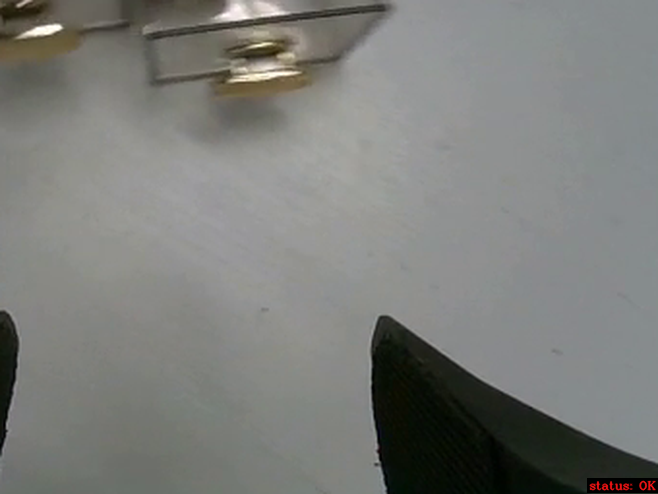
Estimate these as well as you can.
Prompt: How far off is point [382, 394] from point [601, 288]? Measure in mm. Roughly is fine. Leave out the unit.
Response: 216

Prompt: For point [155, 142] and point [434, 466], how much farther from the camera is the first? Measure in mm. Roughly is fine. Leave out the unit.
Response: 187

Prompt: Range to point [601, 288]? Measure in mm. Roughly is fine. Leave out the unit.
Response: 328

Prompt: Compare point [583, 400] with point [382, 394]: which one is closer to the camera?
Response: point [382, 394]

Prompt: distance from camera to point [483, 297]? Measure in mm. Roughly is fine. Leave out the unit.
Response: 317

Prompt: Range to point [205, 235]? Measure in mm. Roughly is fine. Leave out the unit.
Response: 295

